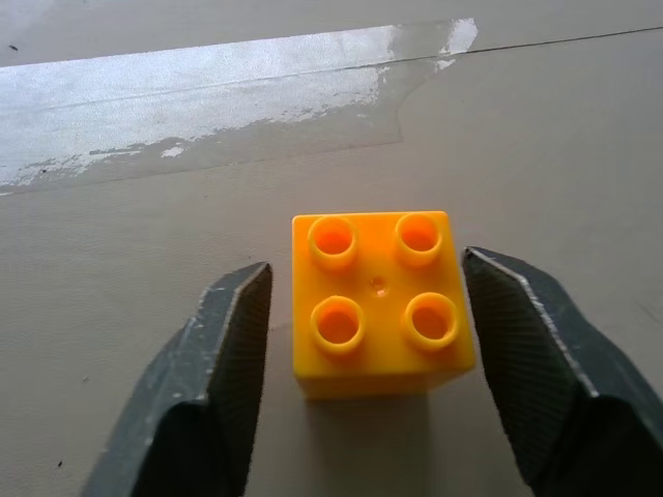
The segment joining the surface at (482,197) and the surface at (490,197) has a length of 3 millimeters.
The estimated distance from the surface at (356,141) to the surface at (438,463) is 107 millimeters.
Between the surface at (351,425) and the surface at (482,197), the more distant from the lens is the surface at (482,197).
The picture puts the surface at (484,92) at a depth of 163 millimeters.
